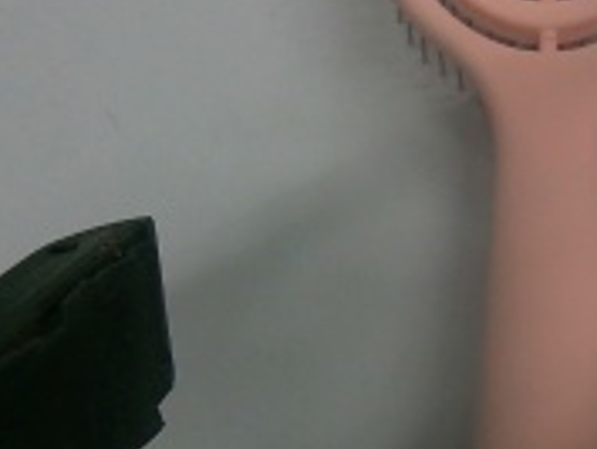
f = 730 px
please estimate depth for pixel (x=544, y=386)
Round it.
It's roughly 11 centimeters from the lens.
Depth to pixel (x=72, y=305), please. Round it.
About 8 centimeters from the camera.
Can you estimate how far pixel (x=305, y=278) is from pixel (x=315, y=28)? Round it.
Around 6 centimeters, point to point.
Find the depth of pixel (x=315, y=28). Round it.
Approximately 18 centimeters.
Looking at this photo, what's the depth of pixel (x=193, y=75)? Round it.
Somewhere near 18 centimeters.
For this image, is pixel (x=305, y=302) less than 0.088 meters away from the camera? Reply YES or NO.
NO
